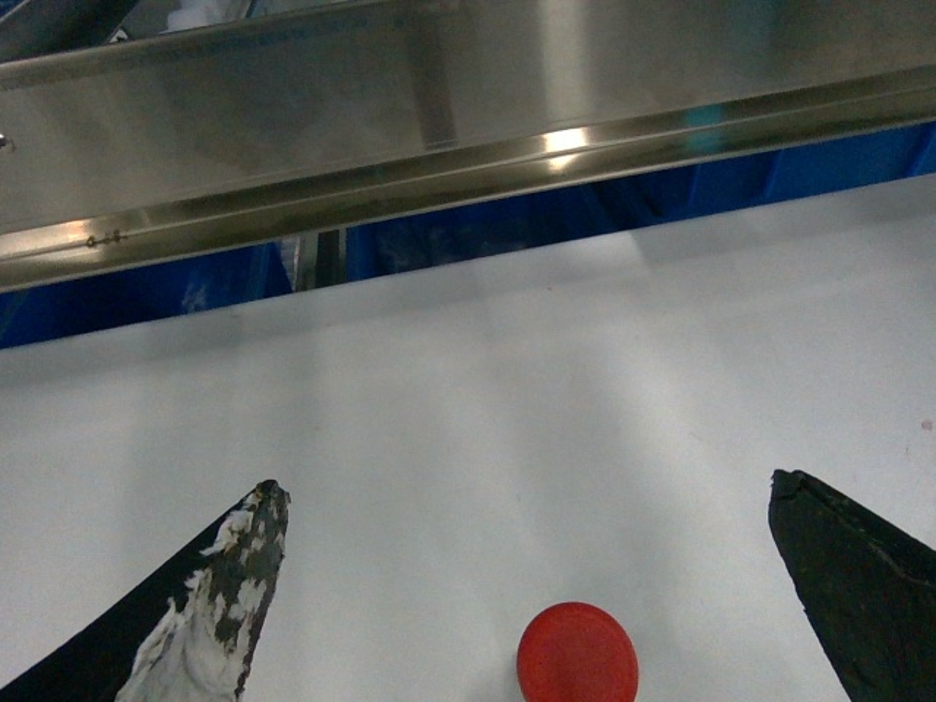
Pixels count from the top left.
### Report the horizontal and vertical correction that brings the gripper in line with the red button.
0.8 inches to the right; 4.0 inches down

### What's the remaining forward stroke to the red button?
1.4 inches

